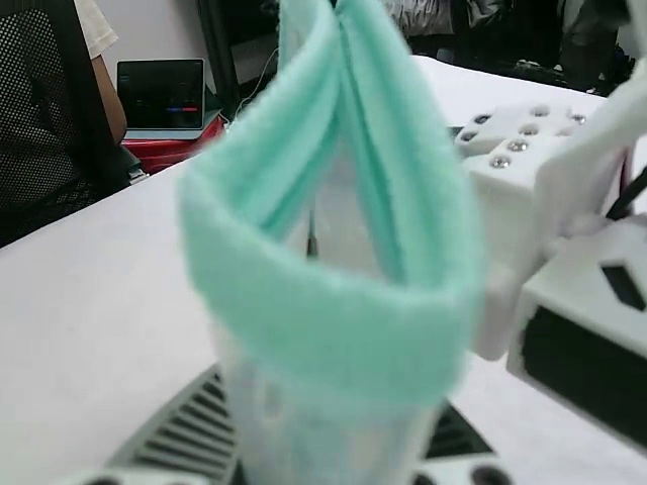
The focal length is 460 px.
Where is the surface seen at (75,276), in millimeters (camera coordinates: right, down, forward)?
(-180, 23, 332)

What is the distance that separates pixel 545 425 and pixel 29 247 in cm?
38.1

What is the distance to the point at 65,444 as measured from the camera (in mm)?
239

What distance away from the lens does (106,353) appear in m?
0.28

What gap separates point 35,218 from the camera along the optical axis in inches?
22.19

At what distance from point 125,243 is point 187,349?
0.405 ft

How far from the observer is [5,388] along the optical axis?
0.881ft

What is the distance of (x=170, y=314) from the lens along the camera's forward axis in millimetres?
294

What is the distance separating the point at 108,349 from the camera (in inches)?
11.06

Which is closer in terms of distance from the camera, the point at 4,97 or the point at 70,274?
the point at 70,274

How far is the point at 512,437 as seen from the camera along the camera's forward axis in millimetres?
231

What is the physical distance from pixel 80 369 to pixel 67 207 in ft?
1.25

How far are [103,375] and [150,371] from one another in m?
0.03

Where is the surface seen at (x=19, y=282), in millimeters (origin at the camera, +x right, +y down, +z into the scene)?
(-221, 27, 334)

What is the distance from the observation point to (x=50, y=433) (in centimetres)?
24.4

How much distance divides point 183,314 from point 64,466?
100 millimetres

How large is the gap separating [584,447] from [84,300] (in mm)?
312

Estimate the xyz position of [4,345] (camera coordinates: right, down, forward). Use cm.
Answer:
(-20.4, 6.4, 29.3)

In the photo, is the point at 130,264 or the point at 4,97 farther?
the point at 4,97

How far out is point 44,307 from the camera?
1.024 feet
